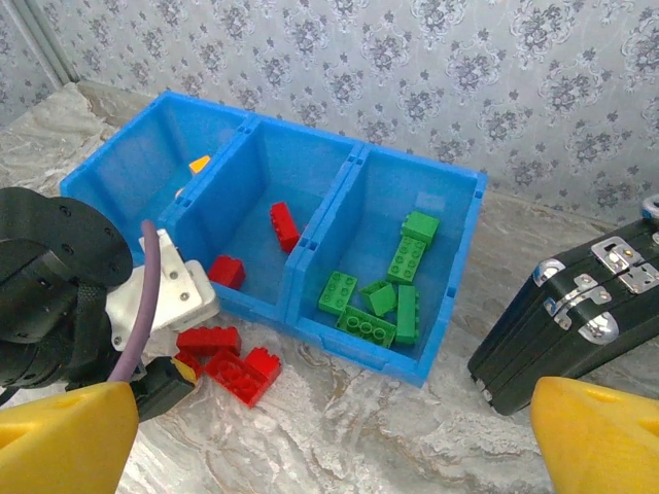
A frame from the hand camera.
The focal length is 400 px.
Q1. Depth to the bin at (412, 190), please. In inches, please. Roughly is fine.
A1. Maybe 20 inches.

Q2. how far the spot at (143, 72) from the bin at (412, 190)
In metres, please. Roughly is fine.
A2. About 0.57 metres apart.

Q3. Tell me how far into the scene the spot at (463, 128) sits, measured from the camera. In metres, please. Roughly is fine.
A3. Estimated at 0.57 metres.

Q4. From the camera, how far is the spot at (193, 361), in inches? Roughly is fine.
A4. The camera is 17 inches from the spot at (193, 361).

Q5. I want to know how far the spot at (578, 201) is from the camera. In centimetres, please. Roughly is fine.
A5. Maybe 58 centimetres.

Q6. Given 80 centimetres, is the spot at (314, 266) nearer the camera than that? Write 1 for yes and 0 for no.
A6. 1

